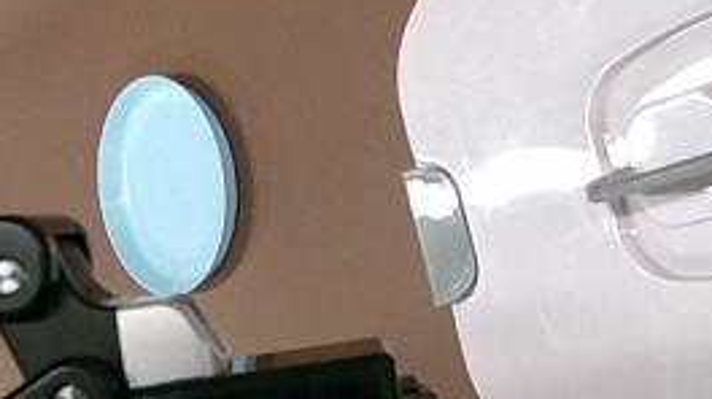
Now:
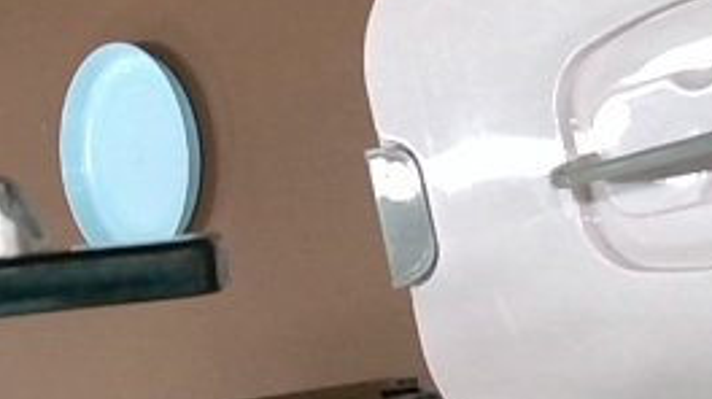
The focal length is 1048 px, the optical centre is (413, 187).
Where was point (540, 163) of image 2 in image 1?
[576, 177]
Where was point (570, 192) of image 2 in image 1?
[606, 206]
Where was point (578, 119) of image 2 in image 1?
[611, 134]
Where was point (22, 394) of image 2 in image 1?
out of view
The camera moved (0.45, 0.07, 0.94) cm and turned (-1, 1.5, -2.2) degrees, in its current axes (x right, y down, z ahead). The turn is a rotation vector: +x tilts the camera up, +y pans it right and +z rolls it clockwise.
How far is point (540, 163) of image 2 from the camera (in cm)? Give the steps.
In image 1: (576, 177)
Lens distortion: small
Without the rotation = (576, 177) rotated by (1, -1.5, 2.2) degrees = (549, 164)
Parallax in x = 549 - 540 = 9 px, too small to triangulate
Depth by eye: about 42.4 cm
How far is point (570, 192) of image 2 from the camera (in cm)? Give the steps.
In image 1: (606, 206)
Lens distortion: small
Without the rotation = (606, 206) rotated by (1, -1.5, 2.2) degrees = (577, 195)
Parallax in x = 577 - 570 = 7 px, too small to triangulate
Depth by eye: about 41.5 cm
